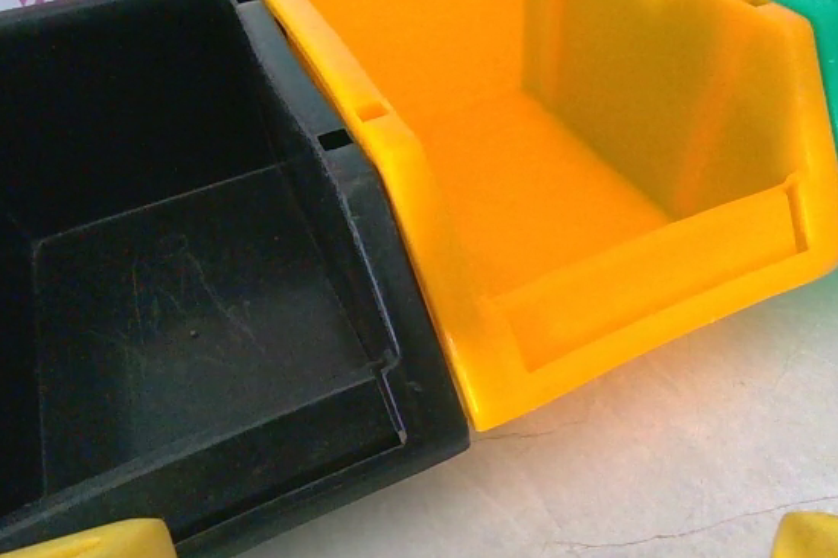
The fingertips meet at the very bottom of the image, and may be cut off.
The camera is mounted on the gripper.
Determine if the end effector, advanced 90 mm along its pointing direction, would still be short of the yellow-orange bin at (x=596, y=130).
Yes.

How far back from the lens is the black bin at (x=214, y=362) (millimeters)? Number only.
195

How far should you strafe to line up with the black bin at (x=214, y=362) (millimeters)? Number only. Positive means right.
-83

